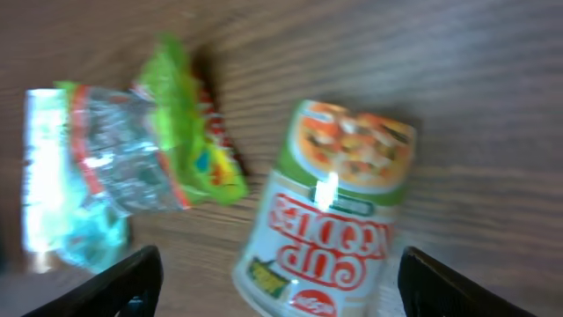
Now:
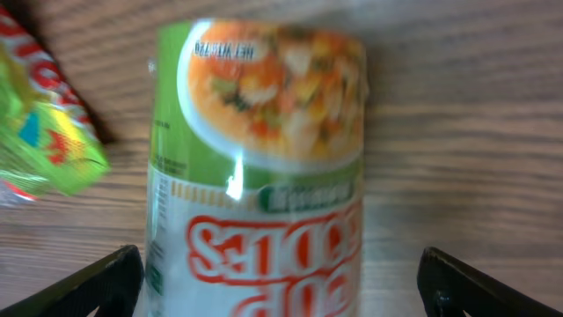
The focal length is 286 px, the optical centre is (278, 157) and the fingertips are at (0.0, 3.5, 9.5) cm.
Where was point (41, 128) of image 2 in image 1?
[209, 160]
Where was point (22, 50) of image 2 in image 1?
[205, 111]
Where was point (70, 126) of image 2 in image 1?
[225, 161]
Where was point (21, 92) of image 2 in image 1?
[201, 136]
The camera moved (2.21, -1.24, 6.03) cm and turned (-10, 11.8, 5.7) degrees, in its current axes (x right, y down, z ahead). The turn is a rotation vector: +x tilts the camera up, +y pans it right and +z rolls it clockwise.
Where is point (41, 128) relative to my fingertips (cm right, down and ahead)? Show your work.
Match in image 1: (209, 160)
Lens distortion: small
Corrected for the turn = (209, 160) rotated by (10, -11.8, -5.7) degrees = (139, 118)
Disparity in x = 139 − 41 = 98 px
Pixels from centre = 139 − 278 = -139 px
Depth = (focal length × move right − pixels from centre × move ahead) ÷ disparity = (286 × 2.21 − (-139) × 6.03) ÷ 98 = (632.06 − (-838.17)) ÷ 98 = 1470.23 ÷ 98 = 15.0 cm
Right of the camera ≈ -12.6 cm
Down from the camera ≈ -1.5 cm
Offset = (right, down, depth) − fingertips = (-12.6, -1.5, 15.0) − (0.0, 3.5, 9.5) = (-12.6, -5.0, 5.5) cm
If I closed now, would that point be between the fingertips? no
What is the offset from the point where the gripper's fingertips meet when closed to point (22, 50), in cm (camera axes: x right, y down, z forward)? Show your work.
Match in image 1: (205, 111)
Lens distortion: small
Corrected for the turn = (205, 111) rotated by (10, -11.8, -5.7) degrees = (125, 63)
Disparity in x = 125 − 22 = 103 px
Pixels from centre = 125 − 278 = -153 px
Depth = (focal length × move right − pixels from centre × move ahead) ÷ disparity = (286 × 2.21 − (-153) × 6.03) ÷ 103 = (632.06 − (-922.59)) ÷ 103 = 1554.65 ÷ 103 = 15.1 cm
Right of the camera ≈ -13.7 cm
Down from the camera ≈ -5.7 cm
Offset = (right, down, depth) − fingertips = (-13.7, -5.7, 15.1) − (0.0, 3.5, 9.5) = (-13.7, -9.2, 5.6) cm
If I closed now, would that point be between the fingertips? no
